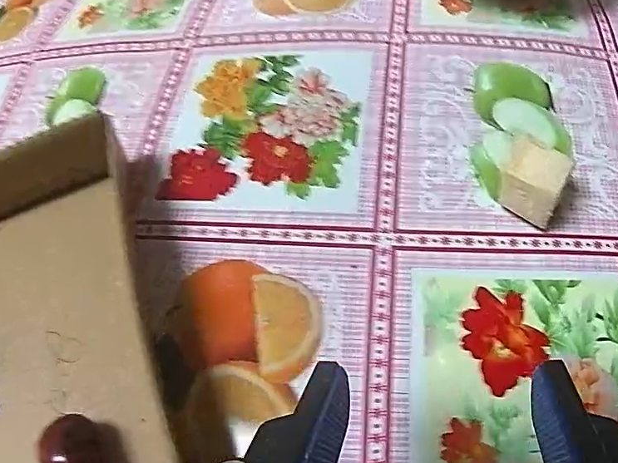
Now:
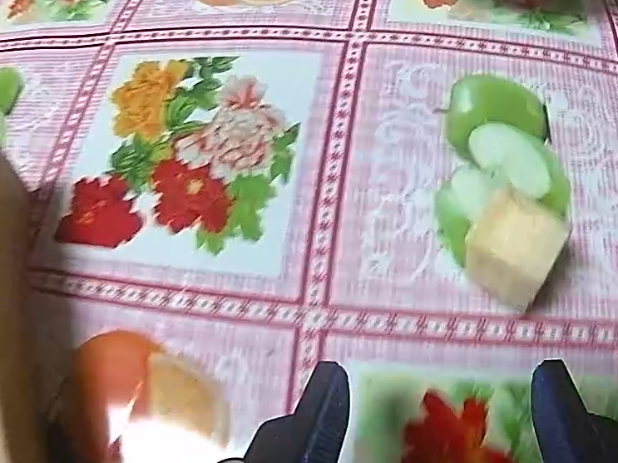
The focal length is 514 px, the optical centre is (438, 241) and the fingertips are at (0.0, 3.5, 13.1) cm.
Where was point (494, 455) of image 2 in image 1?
[533, 332]
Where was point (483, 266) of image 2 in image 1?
[513, 195]
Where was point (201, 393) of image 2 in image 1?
[300, 301]
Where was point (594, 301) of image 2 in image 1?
[596, 221]
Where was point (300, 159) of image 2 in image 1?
[364, 128]
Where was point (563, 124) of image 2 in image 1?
[563, 97]
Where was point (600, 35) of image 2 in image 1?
[587, 29]
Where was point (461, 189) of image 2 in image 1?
[489, 145]
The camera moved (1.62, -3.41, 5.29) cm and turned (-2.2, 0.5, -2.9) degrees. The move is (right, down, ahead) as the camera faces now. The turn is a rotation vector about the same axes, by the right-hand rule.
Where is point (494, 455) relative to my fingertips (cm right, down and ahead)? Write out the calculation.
In image 1: (533, 332)
Lens distortion: too large to triangulate
Estimated depth ~ 14.4 cm
Right of the camera ~ 1.7 cm
Down from the camera ~ 6.4 cm
Offset = (right, down, depth) - fingertips = (1.7, 6.4, 14.4) - (0.0, 3.5, 13.1) = (1.7, 2.9, 1.3) cm
Between the fingers? no
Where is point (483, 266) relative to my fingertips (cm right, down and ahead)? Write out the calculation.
In image 1: (513, 195)
Lens distortion: small
Corrected for the turn = (513, 195) rotated by (2.2, -0.5, 2.9) degrees = (511, 179)
Disparity in y = 179 - 266 = -87 px
Pixels from centre = 179 - 241 = -62 px
Depth = (focal length * move down - pixels from centre * move ahead) / disparity = (514 * (-3.41) - (-62) * 5.29) / (-87) = (-1752.74 - (-327.98)) / (-87) = -1424.76 / (-87) = 16.4 cm
Right of the camera = (x - centre x) * depth / focal length = (483 - 438) * 16.4 / 514 = 1.4 cm
Down from the camera = (y - centre y) * depth / focal length = (266 - 241) * 16.4 / 514 = 0.8 cm
Offset = (right, down, depth) - fingertips = (1.4, 0.8, 16.4) - (0.0, 3.5, 13.1) = (1.4, -2.7, 3.3) cm
Between the fingers? no
